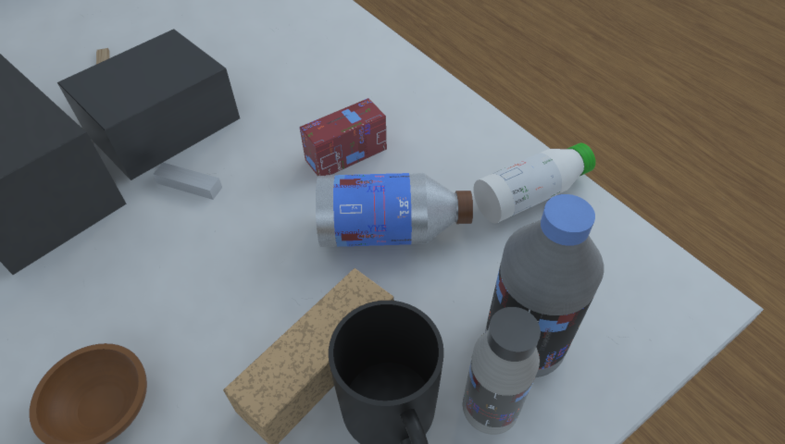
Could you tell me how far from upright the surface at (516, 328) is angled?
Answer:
90°.
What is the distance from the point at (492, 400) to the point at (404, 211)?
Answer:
17.5 centimeters.
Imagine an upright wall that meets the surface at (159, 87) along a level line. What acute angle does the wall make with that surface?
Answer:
90°.
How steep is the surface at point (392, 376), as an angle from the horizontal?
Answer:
0°.
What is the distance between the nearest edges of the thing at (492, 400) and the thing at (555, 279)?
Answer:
1.1 centimeters.
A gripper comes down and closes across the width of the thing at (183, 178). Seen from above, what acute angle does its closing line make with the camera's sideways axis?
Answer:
69°.
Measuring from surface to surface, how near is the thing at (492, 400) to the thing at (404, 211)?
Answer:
12.3 centimeters.
